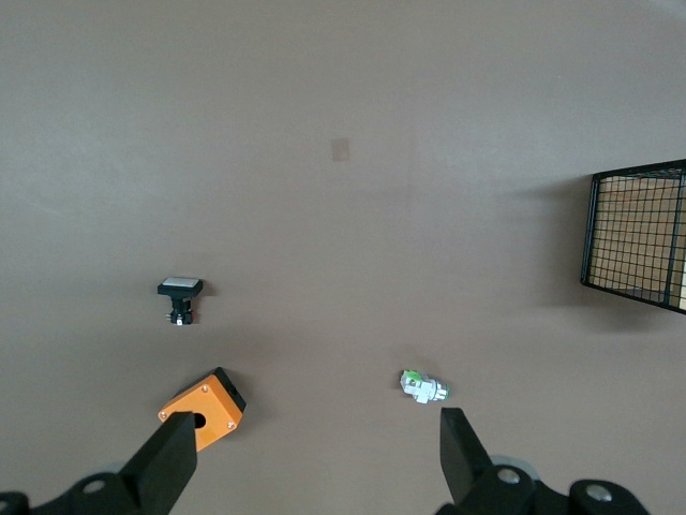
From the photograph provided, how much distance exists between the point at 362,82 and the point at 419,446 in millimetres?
520

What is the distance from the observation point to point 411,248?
0.574 metres

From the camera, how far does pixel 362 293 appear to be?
0.579m

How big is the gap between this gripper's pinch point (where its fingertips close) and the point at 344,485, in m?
0.525

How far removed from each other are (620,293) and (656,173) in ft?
0.493

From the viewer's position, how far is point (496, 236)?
0.576m

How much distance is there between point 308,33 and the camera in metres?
0.535

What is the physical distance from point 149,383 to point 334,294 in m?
0.293

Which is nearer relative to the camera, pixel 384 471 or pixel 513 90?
pixel 513 90

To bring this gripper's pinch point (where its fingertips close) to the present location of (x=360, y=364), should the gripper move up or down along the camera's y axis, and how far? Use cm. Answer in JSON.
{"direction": "down", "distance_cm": 8.3}

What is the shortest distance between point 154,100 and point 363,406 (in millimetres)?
505

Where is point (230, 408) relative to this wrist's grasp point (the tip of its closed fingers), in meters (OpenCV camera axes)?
(-0.141, 0.129, 0.378)

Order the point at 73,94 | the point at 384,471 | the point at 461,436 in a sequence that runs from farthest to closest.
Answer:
1. the point at 384,471
2. the point at 73,94
3. the point at 461,436

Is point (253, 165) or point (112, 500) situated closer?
point (112, 500)

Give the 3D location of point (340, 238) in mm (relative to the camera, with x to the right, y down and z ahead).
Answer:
(-8, -32, 569)

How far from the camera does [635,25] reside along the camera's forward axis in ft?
1.793

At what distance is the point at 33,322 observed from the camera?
22.43 inches

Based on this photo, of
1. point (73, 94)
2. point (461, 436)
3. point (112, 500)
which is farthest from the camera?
point (73, 94)

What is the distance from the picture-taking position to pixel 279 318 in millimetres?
580

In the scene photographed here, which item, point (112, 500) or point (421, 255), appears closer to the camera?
point (112, 500)

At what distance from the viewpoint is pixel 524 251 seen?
22.81 inches

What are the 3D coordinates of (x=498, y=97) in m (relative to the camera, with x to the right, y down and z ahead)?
(0.204, -0.221, 0.552)

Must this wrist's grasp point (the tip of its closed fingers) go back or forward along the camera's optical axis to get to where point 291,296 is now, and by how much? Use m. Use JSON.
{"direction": "forward", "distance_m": 0.413}

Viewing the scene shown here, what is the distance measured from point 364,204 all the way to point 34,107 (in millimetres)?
448

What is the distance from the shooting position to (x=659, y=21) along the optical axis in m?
0.547

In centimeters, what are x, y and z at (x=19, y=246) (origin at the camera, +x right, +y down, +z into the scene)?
(-44.2, -2.2, 55.7)

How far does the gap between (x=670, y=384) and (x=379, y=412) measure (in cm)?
43.3
